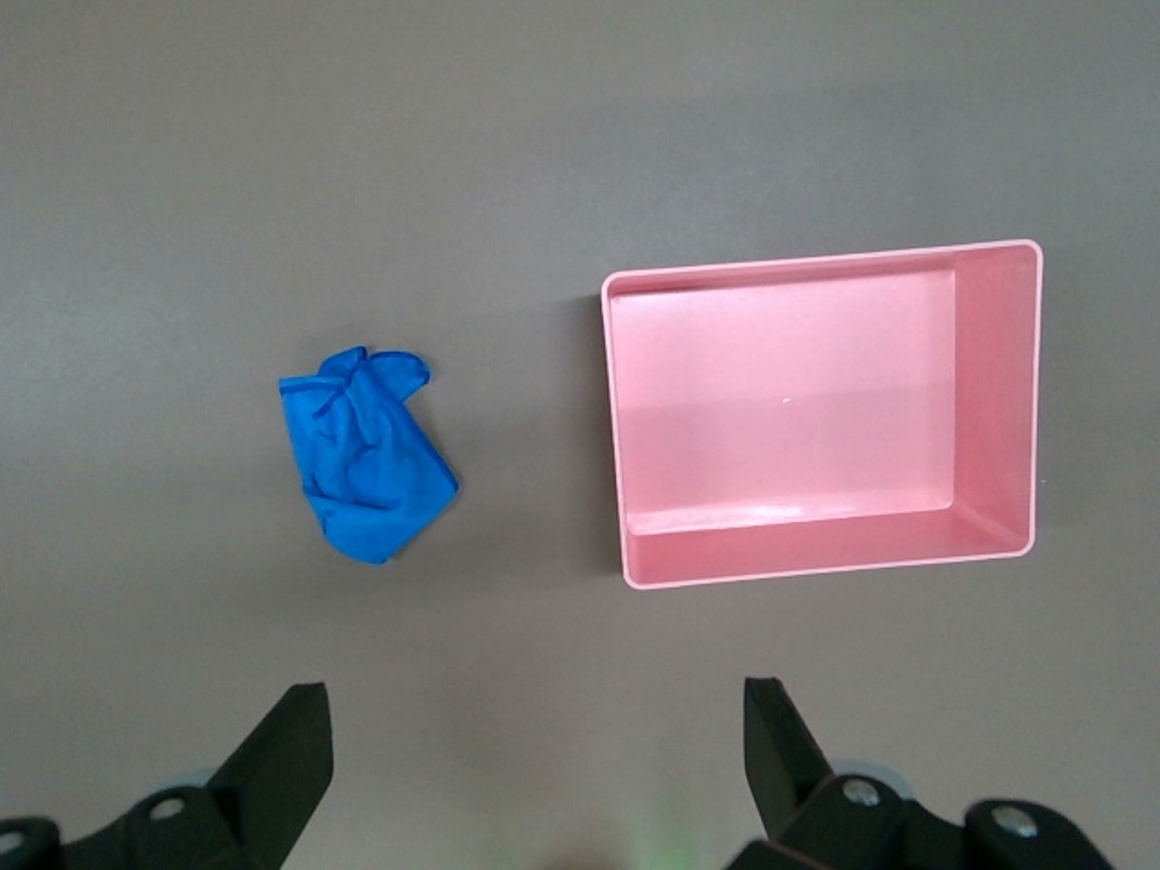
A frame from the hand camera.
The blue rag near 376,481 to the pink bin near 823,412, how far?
39.7 centimetres.
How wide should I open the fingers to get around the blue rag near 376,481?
11.3 centimetres.
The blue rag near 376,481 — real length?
18.2 centimetres.
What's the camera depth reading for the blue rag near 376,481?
60.9 centimetres.
